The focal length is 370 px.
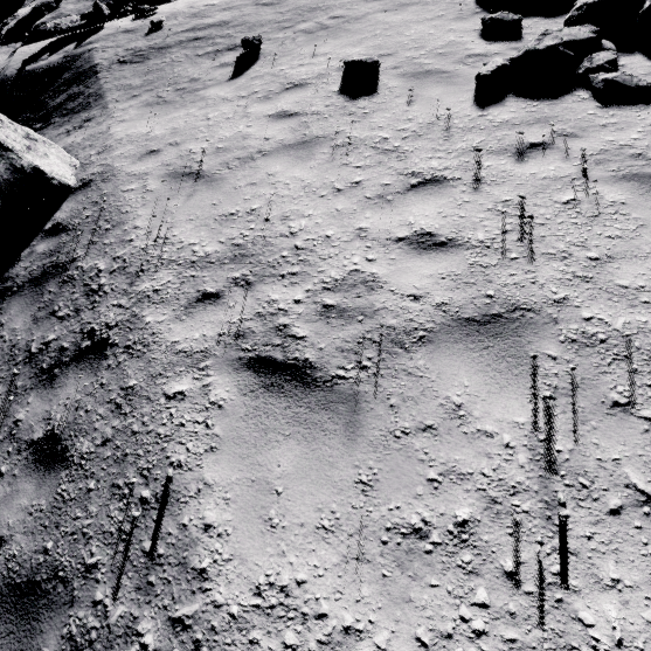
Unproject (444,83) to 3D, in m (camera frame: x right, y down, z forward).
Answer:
(1.88, -3.79, 5.90)

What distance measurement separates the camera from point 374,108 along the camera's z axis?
232 inches

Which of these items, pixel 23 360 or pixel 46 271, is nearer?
pixel 23 360

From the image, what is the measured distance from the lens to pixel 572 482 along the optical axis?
2.33 meters

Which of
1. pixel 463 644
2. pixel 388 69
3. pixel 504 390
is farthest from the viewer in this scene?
pixel 388 69

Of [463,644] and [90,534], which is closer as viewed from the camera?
[463,644]

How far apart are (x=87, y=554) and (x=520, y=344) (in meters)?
3.68

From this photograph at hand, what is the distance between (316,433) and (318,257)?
1950mm

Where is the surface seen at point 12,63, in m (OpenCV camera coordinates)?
(-13.45, -11.24, 16.60)

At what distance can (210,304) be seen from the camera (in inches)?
153

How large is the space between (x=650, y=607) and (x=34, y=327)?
6.24m

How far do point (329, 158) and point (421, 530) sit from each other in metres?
4.71

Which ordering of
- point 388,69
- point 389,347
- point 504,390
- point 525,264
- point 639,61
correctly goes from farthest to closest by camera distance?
1. point 388,69
2. point 639,61
3. point 525,264
4. point 389,347
5. point 504,390

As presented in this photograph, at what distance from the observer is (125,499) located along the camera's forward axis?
2900mm

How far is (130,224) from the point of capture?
5202 millimetres

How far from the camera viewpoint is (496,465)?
2.46 metres

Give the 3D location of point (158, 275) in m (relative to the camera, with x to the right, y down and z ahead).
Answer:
(-1.93, -0.57, 4.37)

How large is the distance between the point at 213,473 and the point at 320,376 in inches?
42.7

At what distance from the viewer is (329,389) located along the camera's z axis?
2.99m

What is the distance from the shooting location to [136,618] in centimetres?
243

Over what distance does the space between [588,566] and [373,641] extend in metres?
1.29

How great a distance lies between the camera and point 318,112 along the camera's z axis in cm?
619

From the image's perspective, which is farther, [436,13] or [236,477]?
[436,13]
